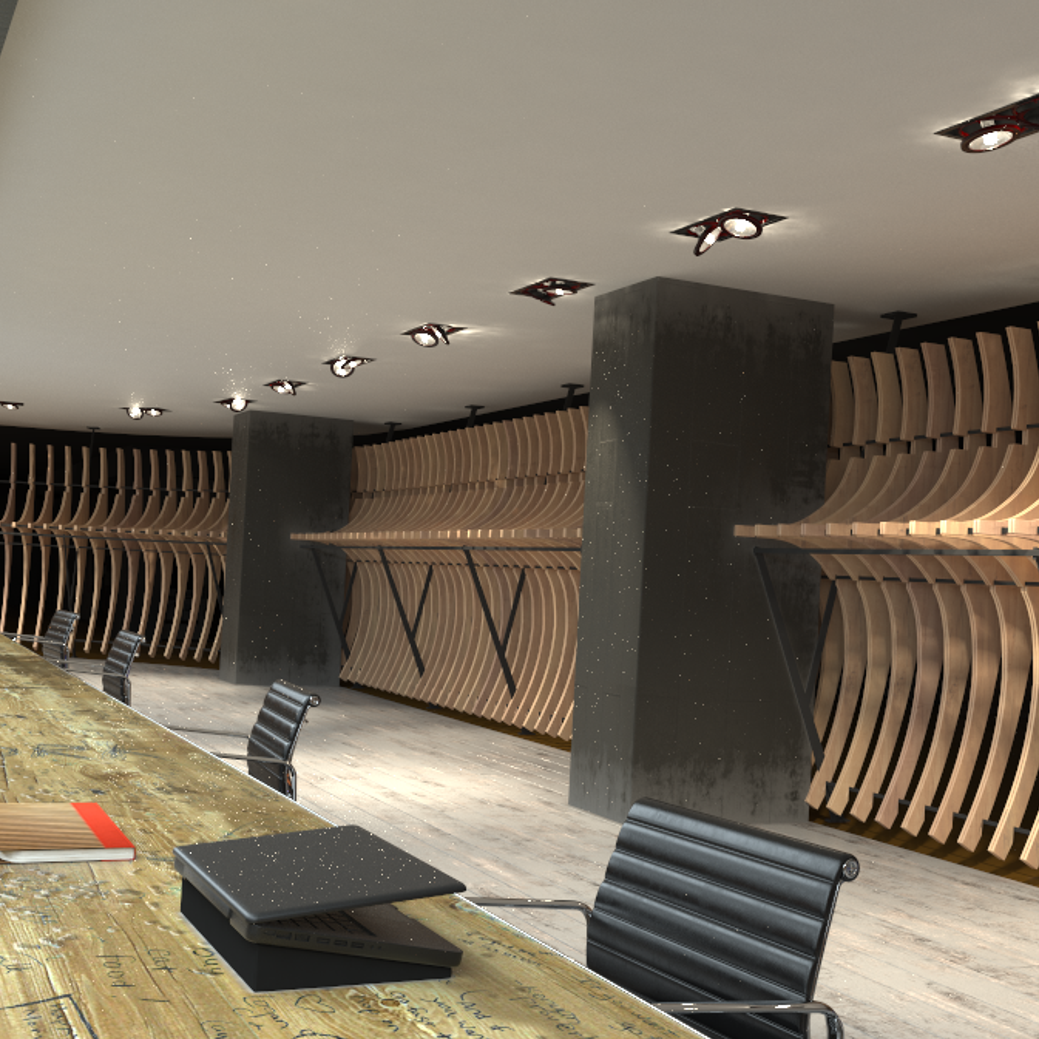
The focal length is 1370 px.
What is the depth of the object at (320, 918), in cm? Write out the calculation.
Endpoints: (181, 909), (464, 889)
Actual size ≈ 34.7 cm
Size in the image = √((464 - 181)² + (909 - 889)²) = 284 px
Depth = focal length × actual size / size in the image = 1370 × 34.7 / 284 = 167.4 cm
